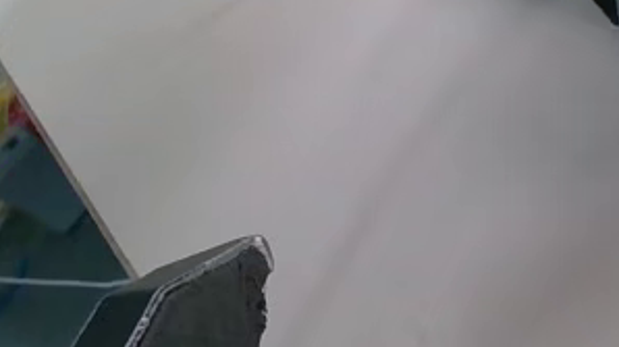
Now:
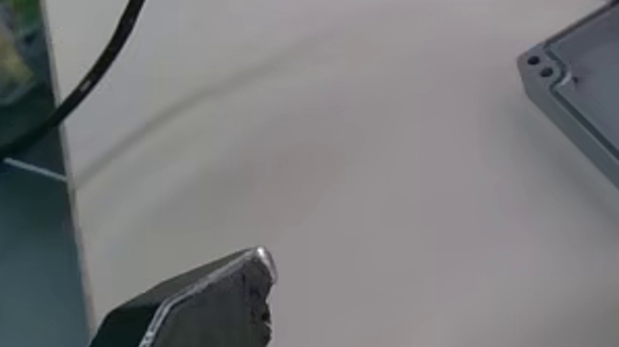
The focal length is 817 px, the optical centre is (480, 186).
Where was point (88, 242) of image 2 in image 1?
[107, 203]
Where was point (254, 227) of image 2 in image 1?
[251, 134]
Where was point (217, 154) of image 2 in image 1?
[196, 94]
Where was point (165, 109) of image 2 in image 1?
[136, 77]
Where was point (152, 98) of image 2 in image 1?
[122, 74]
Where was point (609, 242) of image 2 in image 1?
[566, 23]
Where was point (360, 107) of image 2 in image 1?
[310, 8]
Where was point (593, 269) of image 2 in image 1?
[559, 48]
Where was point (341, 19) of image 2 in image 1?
out of view
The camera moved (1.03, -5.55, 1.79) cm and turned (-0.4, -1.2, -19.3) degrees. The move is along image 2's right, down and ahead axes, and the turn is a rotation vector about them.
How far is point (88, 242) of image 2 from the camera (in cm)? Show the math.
Same point in image 1: (107, 203)
Lens distortion: small
Corrected for the turn = (107, 203) rotated by (0.4, 1.2, 19.3) degrees = (143, 77)
Shift in y = 77 - 242 = -165 px
Pixels from centre = 77 - 186 = -109 px
Depth = (focal length * move down - pixels from centre * move ahead) / shift = (817 * (-5.55) - (-109) * 1.79) / (-165) = (-4534.35 - (-195.11)) / (-165) = -4339.24 / (-165) = 26.3 cm
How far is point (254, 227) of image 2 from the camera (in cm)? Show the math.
Same point in image 1: (251, 134)
Lens distortion: small
Corrected for the turn = (251, 134) rotated by (0.4, 1.2, 19.3) degrees = (300, 59)
Shift in y = 59 - 227 = -168 px
Pixels from centre = 59 - 186 = -127 px
Depth = (focal length * move down - pixels from centre * move ahead) / shift = (817 * (-5.55) - (-127) * 1.79) / (-168) = (-4534.35 - (-227.33)) / (-168) = -4307.02 / (-168) = 25.6 cm
